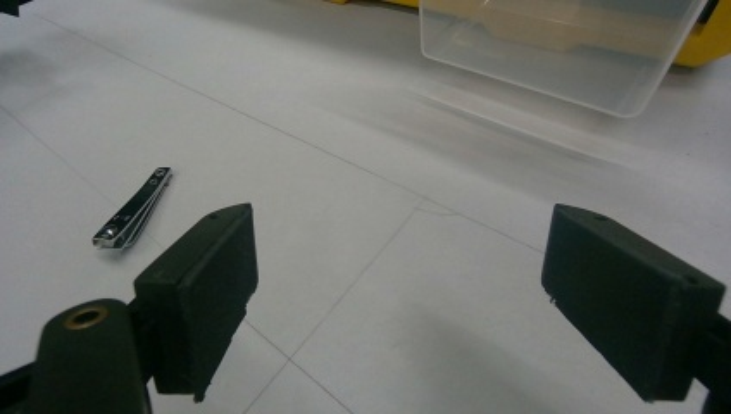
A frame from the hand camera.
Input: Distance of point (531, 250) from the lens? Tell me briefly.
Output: It's roughly 0.157 m from the lens.
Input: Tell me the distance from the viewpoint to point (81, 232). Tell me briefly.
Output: I'd say 0.194 m.
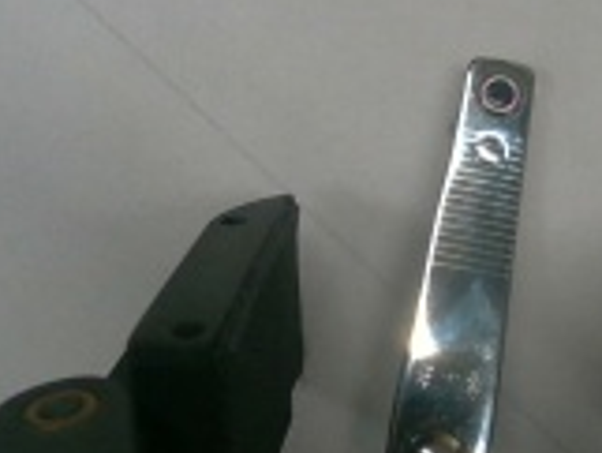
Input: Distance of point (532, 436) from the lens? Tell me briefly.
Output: It's roughly 0.104 m from the lens.
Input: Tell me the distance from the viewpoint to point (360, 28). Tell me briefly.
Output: I'd say 0.112 m.
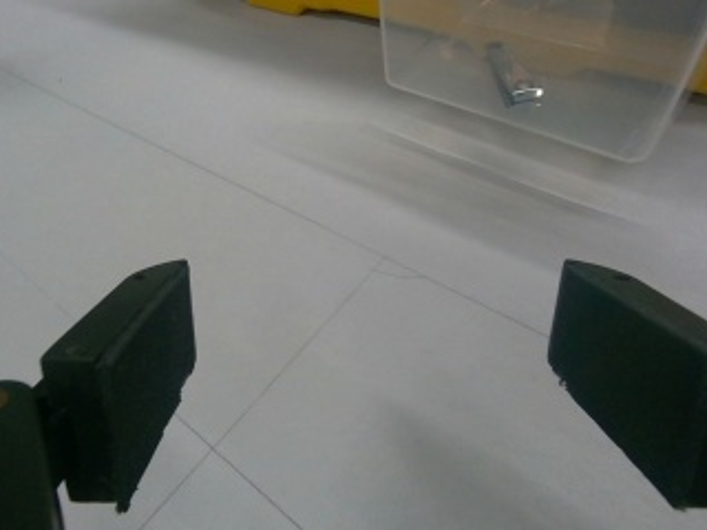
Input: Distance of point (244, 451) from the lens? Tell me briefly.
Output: It's roughly 0.147 m from the lens.
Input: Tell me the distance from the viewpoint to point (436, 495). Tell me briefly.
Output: I'd say 0.135 m.
